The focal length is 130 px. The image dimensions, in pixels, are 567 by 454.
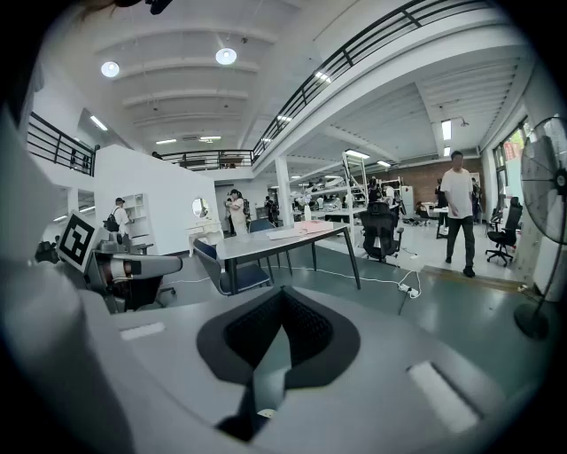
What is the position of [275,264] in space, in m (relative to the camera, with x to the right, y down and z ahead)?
(-0.134, 0.718, 2.222)

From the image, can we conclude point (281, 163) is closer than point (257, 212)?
Yes

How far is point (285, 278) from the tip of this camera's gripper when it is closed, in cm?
176.7

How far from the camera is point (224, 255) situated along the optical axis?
0.761 meters

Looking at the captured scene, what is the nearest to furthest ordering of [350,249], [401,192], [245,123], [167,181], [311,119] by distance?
[350,249] < [311,119] < [167,181] < [401,192] < [245,123]

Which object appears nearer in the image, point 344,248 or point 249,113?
point 344,248

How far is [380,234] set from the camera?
1.691 metres

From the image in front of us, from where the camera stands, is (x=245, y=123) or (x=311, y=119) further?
(x=245, y=123)

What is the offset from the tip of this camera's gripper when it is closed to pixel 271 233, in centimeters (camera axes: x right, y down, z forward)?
(-10.6, 4.8, 111.3)

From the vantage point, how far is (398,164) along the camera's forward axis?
14.295 ft

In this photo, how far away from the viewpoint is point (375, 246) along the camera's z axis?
172.5 cm

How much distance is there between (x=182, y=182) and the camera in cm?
325.6

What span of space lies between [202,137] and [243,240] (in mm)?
8243

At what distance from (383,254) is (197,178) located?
15.531 feet

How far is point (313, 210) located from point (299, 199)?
1.784m

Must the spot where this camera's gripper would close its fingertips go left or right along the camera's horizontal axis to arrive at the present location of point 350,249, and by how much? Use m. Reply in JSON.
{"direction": "right", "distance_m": 0.653}

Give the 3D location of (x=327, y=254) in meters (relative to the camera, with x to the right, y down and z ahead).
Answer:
(0.788, 0.586, 2.325)

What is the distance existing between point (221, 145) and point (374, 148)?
8.085 meters

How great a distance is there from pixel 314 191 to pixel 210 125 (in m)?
7.134

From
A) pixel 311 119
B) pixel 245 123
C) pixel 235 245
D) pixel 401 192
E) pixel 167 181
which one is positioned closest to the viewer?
pixel 235 245

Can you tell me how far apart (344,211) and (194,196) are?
391.2cm

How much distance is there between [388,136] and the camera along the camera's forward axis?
274.4 cm

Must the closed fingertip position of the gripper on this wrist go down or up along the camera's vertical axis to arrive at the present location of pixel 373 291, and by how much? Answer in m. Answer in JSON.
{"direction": "down", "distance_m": 0.663}

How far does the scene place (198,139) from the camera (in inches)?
241.38

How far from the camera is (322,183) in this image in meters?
2.732

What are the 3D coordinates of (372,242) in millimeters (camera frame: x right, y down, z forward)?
(1320, 297, 1772)

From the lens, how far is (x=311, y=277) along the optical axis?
5.531ft
